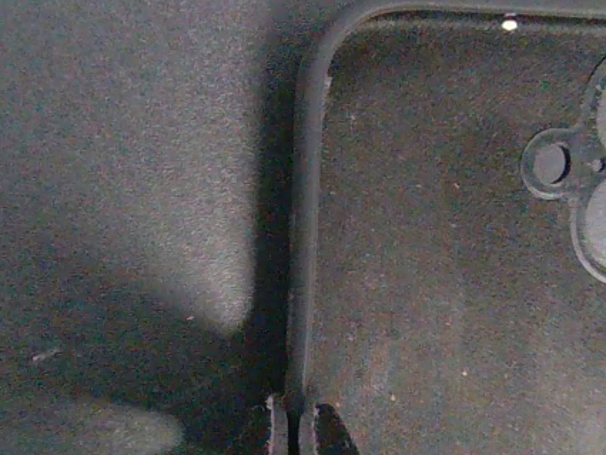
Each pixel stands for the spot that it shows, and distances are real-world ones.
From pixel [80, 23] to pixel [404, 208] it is 57 mm.
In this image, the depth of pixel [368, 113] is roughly 92 mm.
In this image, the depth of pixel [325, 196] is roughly 92 mm.
